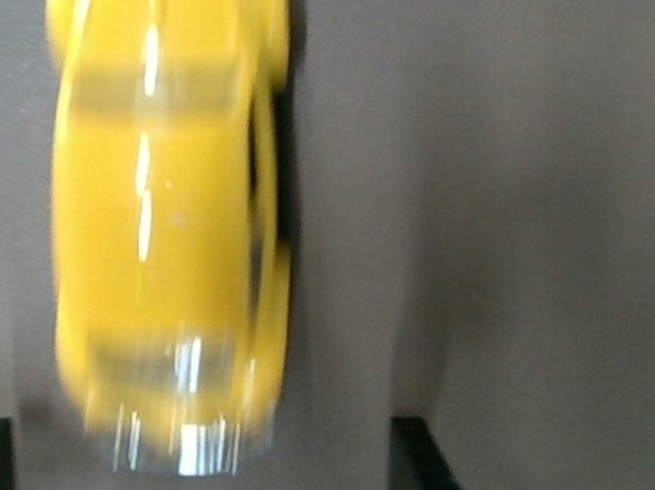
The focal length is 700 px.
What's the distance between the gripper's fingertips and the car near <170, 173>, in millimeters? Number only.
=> 77
